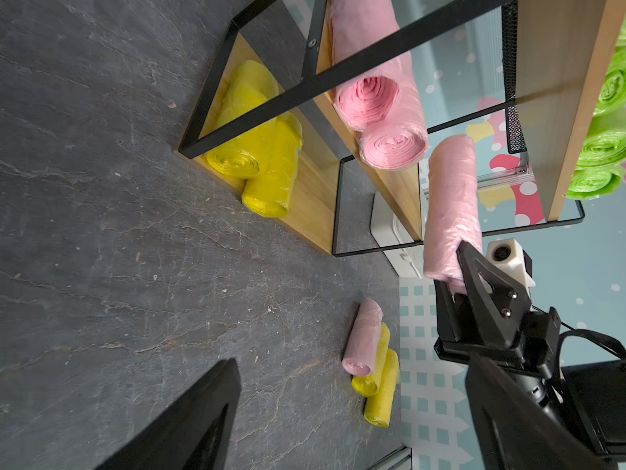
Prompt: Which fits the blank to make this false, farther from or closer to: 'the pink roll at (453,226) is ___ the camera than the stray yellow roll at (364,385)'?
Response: farther from

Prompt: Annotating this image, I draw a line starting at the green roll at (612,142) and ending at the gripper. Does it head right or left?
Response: left

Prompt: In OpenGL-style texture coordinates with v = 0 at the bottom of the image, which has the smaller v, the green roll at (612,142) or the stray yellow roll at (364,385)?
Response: the stray yellow roll

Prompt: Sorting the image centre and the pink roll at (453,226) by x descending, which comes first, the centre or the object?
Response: the object

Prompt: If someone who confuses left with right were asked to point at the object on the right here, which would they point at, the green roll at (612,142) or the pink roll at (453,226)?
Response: the pink roll

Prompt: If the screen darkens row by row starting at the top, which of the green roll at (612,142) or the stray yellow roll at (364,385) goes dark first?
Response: the green roll

